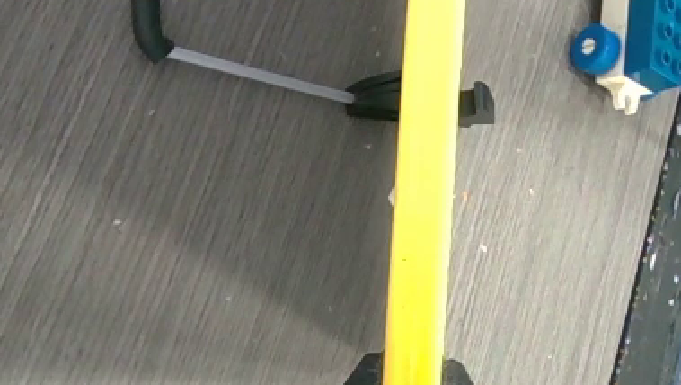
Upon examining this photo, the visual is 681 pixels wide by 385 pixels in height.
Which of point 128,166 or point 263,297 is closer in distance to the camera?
point 128,166

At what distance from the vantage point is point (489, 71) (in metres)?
0.41

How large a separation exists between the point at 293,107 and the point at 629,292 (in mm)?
255

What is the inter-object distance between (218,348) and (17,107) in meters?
0.11

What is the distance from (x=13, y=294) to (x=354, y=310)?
142 mm

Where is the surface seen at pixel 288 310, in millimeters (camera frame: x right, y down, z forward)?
(-21, 51, 332)

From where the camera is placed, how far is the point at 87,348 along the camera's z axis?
28.5 cm

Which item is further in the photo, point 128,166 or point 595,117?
point 595,117

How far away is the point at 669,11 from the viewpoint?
437 millimetres

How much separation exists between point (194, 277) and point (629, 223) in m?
0.29

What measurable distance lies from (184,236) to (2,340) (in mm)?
75

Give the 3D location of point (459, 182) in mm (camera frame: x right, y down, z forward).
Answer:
(61, -5, 393)

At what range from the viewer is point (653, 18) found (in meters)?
0.43

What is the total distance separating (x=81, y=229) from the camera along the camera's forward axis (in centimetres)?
28.9

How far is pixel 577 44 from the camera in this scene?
0.45 metres

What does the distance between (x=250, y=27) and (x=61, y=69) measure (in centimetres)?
8.0

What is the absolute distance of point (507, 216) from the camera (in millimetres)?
413

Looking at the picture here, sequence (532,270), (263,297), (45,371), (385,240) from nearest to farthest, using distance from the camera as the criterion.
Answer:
1. (45,371)
2. (263,297)
3. (385,240)
4. (532,270)

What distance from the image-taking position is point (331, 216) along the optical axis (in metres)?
0.35

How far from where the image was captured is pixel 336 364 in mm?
343

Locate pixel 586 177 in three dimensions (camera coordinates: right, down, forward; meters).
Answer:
(0.148, -0.009, 0.456)

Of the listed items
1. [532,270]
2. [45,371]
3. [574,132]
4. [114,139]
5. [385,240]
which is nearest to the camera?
[45,371]

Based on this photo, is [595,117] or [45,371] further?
[595,117]
